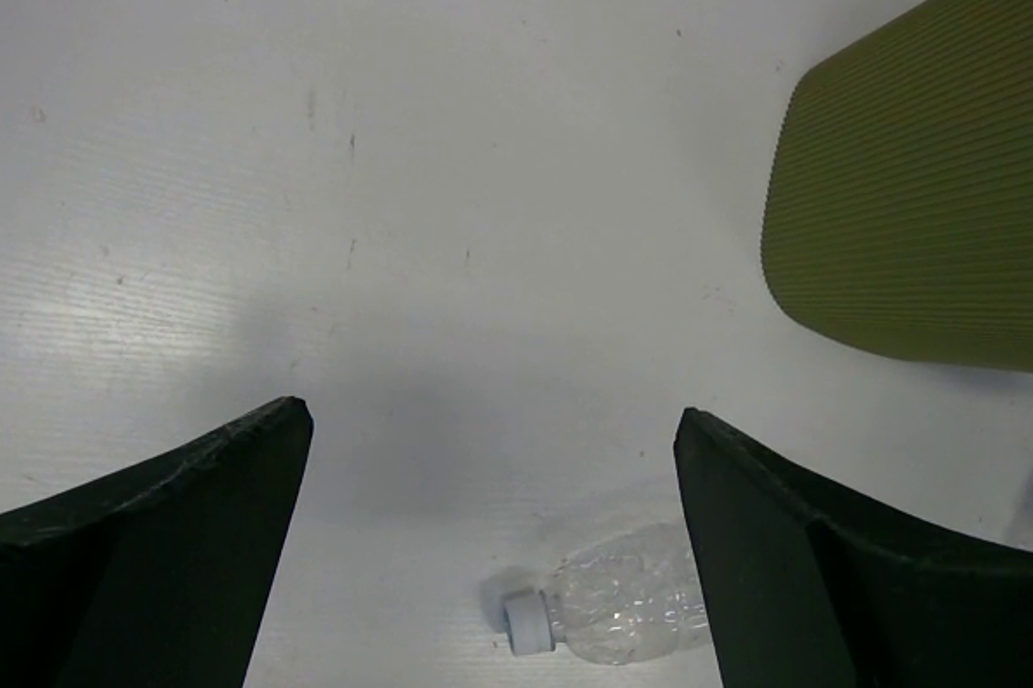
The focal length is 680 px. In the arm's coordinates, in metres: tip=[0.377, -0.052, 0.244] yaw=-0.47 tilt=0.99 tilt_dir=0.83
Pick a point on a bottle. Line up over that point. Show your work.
Bottle: at (624, 598)
Going straight down, the gripper lands at: (344, 392)
Offset right in the picture ≈ 0.167 m
Offset up in the picture ≈ -0.125 m
Picture right, in the arm's axes = (cos(yaw), sin(yaw)) = (cos(-0.47), sin(-0.47)) = (0.892, -0.453)
Picture up, in the arm's axes = (-sin(yaw), cos(yaw)) = (0.453, 0.892)
Move = offset right × picture right + offset up × picture up = 0.167 × (0.892, -0.453) + (-0.125) × (0.453, 0.892) = (0.092, -0.187) m
Goal = tip + move = (0.377, -0.052) + (0.092, -0.187) = (0.469, -0.239) m
Distance to move = √(0.092² + (-0.187)²) = 0.208 m
Already lined up (within 0.02 m)? 0.208 ≥ 0.02, so no
